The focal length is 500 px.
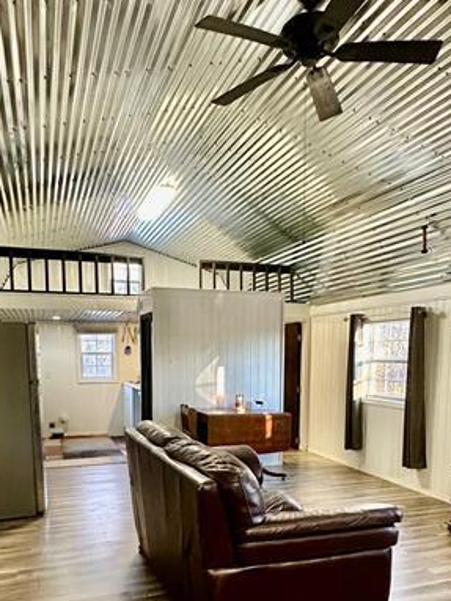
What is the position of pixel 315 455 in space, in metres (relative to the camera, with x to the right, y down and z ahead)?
(1.39, 2.45, 7.40)

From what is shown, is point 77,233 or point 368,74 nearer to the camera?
point 368,74

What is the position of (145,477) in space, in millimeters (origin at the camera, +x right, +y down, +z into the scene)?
(-526, 1170, 3054)

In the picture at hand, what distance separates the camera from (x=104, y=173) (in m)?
5.44

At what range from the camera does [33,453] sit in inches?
172

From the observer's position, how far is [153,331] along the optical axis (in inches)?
239

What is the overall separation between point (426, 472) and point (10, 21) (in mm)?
5353

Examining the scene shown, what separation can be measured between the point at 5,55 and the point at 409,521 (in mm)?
4601

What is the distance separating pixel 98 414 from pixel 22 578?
20.0ft

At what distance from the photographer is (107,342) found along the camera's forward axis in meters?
9.31

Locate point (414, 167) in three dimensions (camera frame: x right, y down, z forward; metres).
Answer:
(1.50, -0.98, 4.34)

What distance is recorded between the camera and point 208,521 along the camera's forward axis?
212cm

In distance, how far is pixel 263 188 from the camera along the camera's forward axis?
19.0ft

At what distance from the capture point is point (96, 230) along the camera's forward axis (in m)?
7.83

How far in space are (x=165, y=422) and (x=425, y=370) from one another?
309 cm

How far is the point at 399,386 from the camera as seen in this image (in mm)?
6054

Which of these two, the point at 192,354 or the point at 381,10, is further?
the point at 192,354

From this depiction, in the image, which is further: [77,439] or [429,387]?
[77,439]

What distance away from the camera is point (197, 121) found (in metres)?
4.56

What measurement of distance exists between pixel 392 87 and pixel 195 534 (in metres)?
3.12

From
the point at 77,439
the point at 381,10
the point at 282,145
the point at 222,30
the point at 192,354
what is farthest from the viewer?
the point at 77,439

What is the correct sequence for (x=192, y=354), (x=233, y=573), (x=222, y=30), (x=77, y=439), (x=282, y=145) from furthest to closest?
(x=77, y=439) > (x=192, y=354) > (x=282, y=145) > (x=222, y=30) > (x=233, y=573)

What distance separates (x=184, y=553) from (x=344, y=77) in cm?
324
